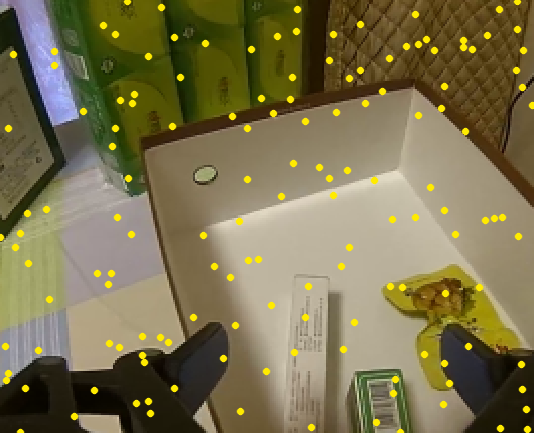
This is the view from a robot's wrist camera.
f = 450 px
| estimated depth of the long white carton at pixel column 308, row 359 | 11.4 inches. |
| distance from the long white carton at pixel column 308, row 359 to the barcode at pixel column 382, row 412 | 2.5 inches. |
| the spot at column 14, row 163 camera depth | 16.5 inches. |
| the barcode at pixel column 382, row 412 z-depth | 9.7 inches. |
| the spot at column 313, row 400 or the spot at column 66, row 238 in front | The spot at column 313, row 400. |
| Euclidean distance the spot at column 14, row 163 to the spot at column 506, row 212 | 18.1 inches. |
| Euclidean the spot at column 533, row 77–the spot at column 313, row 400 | 27.6 inches. |
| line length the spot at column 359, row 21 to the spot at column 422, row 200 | 10.7 inches. |
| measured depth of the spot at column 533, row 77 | 26.6 inches. |
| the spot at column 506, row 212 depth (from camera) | 12.2 inches. |
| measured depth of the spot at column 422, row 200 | 16.9 inches. |
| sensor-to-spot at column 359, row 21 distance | 21.6 inches. |
